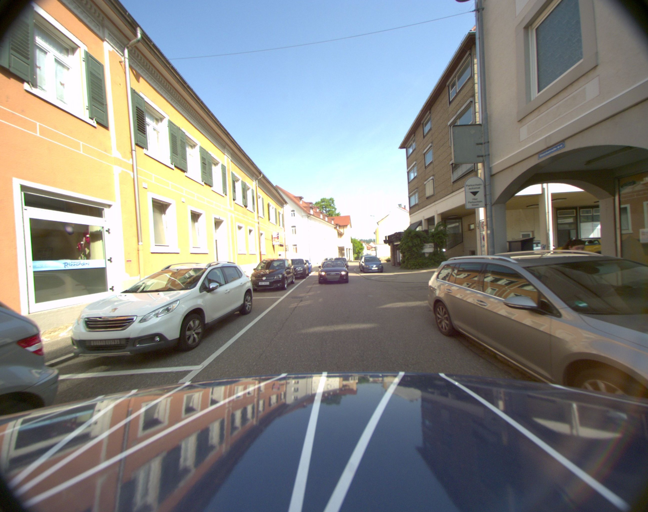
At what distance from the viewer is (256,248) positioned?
17.9 m

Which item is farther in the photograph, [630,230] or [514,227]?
[514,227]

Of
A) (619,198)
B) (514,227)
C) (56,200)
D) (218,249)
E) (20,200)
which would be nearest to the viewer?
(20,200)

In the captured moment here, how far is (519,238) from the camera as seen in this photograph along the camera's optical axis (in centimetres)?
2022

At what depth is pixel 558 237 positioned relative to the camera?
20108mm

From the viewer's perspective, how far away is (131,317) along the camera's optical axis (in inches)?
138

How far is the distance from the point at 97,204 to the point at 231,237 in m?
7.60

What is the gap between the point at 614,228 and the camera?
584cm

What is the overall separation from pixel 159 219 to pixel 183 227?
3.04 ft

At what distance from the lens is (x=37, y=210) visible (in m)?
5.60

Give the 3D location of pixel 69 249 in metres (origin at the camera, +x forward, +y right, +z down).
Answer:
(6.27, -7.05, -0.25)

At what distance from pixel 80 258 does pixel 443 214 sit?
2278cm

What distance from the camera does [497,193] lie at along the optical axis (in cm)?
574

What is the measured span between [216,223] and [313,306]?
26.8ft

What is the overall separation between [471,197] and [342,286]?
793 cm

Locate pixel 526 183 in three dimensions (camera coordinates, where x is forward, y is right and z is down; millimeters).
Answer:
(5180, 4582, -1699)

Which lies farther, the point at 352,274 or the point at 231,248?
the point at 352,274

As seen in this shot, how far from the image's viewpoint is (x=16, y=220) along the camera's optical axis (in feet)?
14.2

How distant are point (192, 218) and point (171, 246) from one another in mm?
2447

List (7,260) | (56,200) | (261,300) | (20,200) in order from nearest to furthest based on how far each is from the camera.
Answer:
(7,260) → (20,200) → (56,200) → (261,300)

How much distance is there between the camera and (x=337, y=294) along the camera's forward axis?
10007mm

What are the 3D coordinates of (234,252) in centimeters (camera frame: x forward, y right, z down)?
(1369, -547, -34)

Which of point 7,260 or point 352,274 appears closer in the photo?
point 7,260
